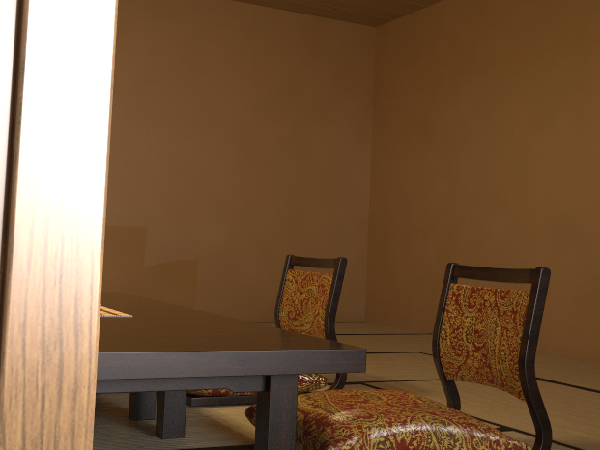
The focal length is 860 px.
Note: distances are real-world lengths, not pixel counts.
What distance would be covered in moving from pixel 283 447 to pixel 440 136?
15.6 feet

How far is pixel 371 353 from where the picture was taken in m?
4.87

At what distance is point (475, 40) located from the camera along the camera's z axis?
6031 mm

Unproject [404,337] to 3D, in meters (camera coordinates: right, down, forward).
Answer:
(0.72, 0.78, 5.94)

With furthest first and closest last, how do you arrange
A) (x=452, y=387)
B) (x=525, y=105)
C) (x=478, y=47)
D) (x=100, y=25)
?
1. (x=478, y=47)
2. (x=525, y=105)
3. (x=452, y=387)
4. (x=100, y=25)

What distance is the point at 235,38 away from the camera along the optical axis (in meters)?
6.67

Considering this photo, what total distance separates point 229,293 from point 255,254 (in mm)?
368

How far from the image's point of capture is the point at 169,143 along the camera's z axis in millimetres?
6428

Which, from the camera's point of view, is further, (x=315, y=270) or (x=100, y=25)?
(x=315, y=270)

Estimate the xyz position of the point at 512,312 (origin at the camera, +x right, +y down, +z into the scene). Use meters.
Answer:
(0.59, 0.24, 2.38)

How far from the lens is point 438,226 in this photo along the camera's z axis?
20.7ft

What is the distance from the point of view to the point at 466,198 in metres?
6.04

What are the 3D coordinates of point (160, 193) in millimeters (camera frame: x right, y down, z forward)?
(-1037, -235, 6392)

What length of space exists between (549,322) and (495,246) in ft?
2.29

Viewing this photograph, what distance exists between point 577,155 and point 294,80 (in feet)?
8.50

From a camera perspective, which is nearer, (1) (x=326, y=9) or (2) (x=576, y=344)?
(2) (x=576, y=344)

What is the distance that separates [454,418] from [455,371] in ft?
1.34

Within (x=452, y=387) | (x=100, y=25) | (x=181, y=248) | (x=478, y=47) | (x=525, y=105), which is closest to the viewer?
(x=100, y=25)

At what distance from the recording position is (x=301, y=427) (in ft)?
7.18

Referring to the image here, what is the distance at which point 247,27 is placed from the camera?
6.72 m

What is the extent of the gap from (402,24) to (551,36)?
69.7 inches

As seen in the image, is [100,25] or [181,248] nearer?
[100,25]

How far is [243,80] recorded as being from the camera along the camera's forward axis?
264 inches
